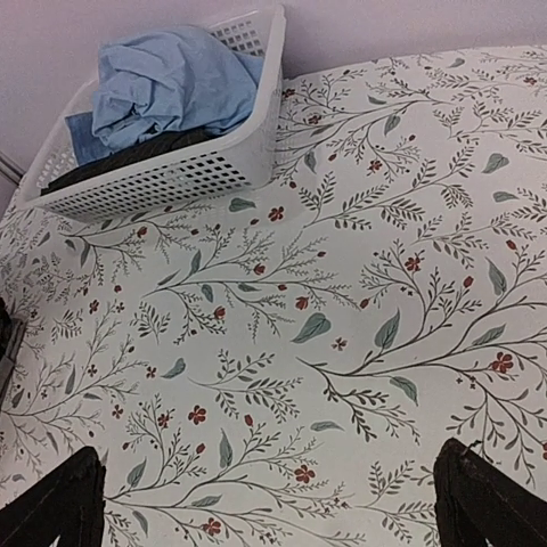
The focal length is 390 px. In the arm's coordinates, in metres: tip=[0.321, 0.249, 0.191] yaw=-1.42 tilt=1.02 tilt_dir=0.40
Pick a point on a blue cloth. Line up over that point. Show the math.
Blue cloth: at (166, 80)
Going straight down, the gripper lands at: (371, 468)
Error right in the image ≈ -0.137 m
Error up in the image ≈ 0.375 m
Image right, in the arm's axes = (cos(yaw), sin(yaw)) = (cos(-1.42), sin(-1.42)) = (0.150, -0.989)
Image up, in the arm's axes = (-sin(yaw), cos(yaw)) = (0.989, 0.150)
Move = error right × image right + error up × image up = -0.137 × (0.150, -0.989) + 0.375 × (0.989, 0.150) = (0.350, 0.192) m
New position = tip + move = (0.321, 0.249) + (0.350, 0.192) = (0.671, 0.441) m
Length of the move = √(0.350² + 0.192²) = 0.399 m
Lined up before the move (within 0.02 m)? 0.399 ≥ 0.02, so no
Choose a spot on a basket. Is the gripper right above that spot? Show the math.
Basket: at (228, 164)
Going straight down, the gripper lands at: (371, 468)
Error right in the image ≈ -0.080 m
Error up in the image ≈ 0.254 m
Image right, in the arm's axes = (cos(yaw), sin(yaw)) = (cos(-1.42), sin(-1.42)) = (0.150, -0.989)
Image up, in the arm's axes = (-sin(yaw), cos(yaw)) = (0.989, 0.150)
Move = error right × image right + error up × image up = -0.080 × (0.150, -0.989) + 0.254 × (0.989, 0.150) = (0.239, 0.117) m
New position = tip + move = (0.321, 0.249) + (0.239, 0.117) = (0.560, 0.366) m
Length of the move = √(0.239² + 0.117²) = 0.266 m
Lined up (within 0.02 m)? 0.266 ≥ 0.02, so no
